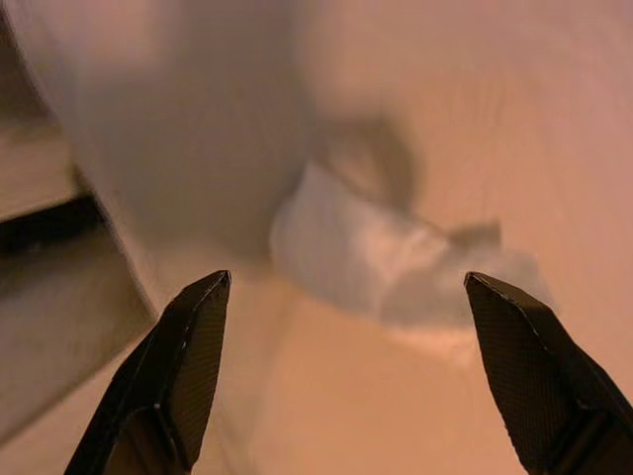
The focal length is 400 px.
**Question:** Can you tell how far pixel (178, 382) is from the camera? No need to be exact. Tell me briefly.
**Answer:** Approximately 3 in.

**Question:** What's the z-distance of pixel (577, 439) from the camera? No need to be exact. Answer in a sentence.
**Answer:** I'd say 3 in.

**Question:** Is pixel (497, 365) farther from the camera than pixel (133, 457), or is it the other way around? Tell me briefly.
**Answer:** Pixel (497, 365), by depth.

**Question:** Of pixel (495, 322) and pixel (593, 404), which is a longer way from the camera? Answer in a sentence.
**Answer:** The farther one is pixel (495, 322).

**Question:** How far away does pixel (186, 386) sit from the point where this was shot? No need to be exact. Tell me briefly.
**Answer:** 3 in or so.

**Question:** Distance, pixel (497, 365) to pixel (577, 439)? No need to be exact. Tell me briefly.
**Answer:** roughly 1 in

**Question:** How much distance lies between pixel (593, 404) and pixel (186, 386), point to point? No need to be exact. Tell me briefly.
**Answer:** Roughly 3 in.

